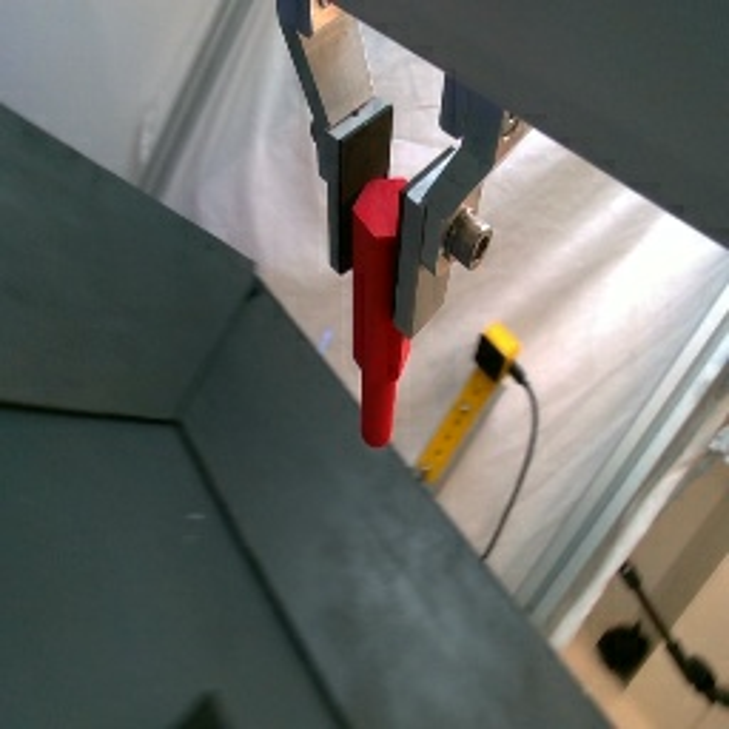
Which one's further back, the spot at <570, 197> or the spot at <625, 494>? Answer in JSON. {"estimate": "spot at <570, 197>"}
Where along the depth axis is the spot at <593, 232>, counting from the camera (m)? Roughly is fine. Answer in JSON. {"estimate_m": 0.56}
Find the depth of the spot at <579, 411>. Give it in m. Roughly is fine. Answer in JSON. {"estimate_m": 0.56}
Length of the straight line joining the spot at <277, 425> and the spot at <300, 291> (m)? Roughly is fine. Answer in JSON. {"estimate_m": 0.20}
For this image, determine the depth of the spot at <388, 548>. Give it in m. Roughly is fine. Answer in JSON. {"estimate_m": 0.50}
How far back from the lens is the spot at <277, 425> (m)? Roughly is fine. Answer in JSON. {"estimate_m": 0.57}
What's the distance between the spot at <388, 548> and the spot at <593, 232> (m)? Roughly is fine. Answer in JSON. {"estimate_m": 0.39}
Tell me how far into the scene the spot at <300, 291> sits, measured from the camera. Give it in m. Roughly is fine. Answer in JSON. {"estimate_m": 0.70}
